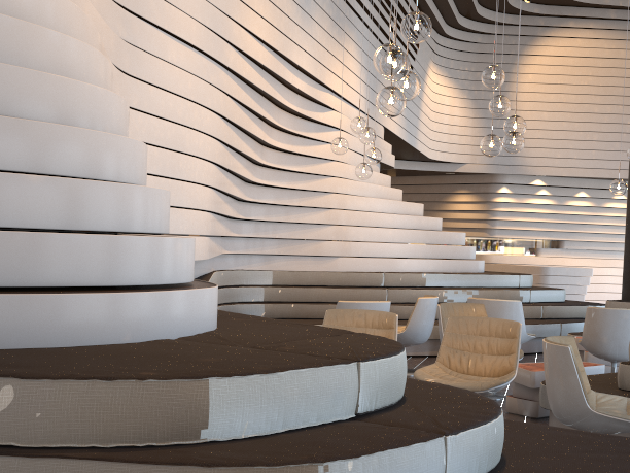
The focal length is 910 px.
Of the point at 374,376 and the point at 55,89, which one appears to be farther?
the point at 55,89

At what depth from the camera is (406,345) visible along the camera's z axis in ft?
28.6

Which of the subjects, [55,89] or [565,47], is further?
[565,47]

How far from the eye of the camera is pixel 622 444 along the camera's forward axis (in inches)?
129

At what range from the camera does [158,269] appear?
3.21 metres

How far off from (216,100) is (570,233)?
13730 millimetres

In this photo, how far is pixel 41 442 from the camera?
2.19 m

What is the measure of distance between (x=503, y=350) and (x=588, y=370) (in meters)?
1.13

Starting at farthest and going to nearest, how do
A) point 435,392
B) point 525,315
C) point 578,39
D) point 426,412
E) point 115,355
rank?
point 578,39
point 525,315
point 435,392
point 426,412
point 115,355

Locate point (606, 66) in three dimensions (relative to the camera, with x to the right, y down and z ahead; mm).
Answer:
(5739, -3329, 17887)

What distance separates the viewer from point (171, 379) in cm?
226

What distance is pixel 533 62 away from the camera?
58.9ft

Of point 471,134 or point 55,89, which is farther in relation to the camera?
point 471,134

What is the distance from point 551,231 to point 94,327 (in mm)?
17658

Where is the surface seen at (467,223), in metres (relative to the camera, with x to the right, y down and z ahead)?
(3.21, -0.28, 18.98)

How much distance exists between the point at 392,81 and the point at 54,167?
2533 millimetres

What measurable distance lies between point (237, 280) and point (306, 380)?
23.7 feet

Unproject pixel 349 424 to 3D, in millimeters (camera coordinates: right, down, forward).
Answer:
(100, 545, 2610)

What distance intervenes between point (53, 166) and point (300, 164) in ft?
22.3

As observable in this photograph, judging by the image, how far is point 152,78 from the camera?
560 centimetres

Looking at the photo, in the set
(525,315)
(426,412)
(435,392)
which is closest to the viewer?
(426,412)

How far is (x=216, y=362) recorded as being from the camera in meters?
2.52

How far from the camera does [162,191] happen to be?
136 inches
